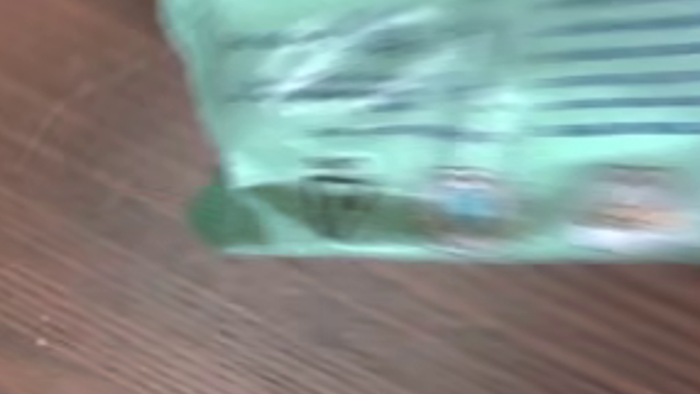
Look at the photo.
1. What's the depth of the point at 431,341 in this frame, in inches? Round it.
6
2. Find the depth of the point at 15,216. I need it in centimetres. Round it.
15
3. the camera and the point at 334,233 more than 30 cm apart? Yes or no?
No.
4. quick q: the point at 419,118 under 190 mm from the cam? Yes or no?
Yes.
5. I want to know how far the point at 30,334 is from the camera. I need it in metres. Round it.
0.16
